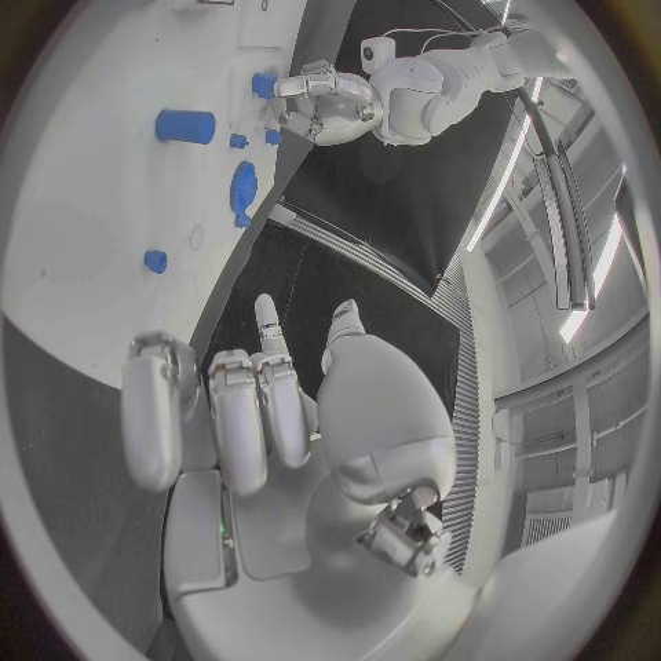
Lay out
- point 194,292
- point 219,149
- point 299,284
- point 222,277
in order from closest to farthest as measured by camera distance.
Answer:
point 219,149 → point 194,292 → point 222,277 → point 299,284

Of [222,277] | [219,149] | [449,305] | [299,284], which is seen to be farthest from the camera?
[449,305]

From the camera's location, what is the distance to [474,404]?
1033 mm

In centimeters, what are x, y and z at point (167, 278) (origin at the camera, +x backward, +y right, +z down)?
(-13.9, -15.1, -4.0)

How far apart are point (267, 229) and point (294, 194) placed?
25.9 cm

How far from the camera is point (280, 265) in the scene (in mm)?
871

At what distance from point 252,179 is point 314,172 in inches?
34.53

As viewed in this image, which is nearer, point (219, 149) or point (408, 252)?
point (219, 149)

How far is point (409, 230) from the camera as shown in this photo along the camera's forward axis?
39.87 inches

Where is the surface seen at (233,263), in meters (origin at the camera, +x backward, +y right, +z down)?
(-0.300, -0.162, -0.095)

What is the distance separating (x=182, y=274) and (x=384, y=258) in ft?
3.761

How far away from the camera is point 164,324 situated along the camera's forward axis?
151 mm

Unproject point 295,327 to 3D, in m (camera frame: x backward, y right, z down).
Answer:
(-0.835, -0.132, -0.012)

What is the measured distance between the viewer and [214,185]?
6.48 inches

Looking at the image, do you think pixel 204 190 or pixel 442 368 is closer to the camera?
pixel 204 190

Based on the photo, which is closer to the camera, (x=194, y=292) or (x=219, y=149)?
(x=219, y=149)

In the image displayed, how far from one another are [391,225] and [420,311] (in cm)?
46.1

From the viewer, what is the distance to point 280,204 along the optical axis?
983 millimetres

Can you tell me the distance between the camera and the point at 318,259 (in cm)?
94.6

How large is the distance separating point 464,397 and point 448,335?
36.3 cm

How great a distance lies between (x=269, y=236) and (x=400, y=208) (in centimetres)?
76.1

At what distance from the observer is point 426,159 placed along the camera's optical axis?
0.798 metres

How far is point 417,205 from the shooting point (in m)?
0.939
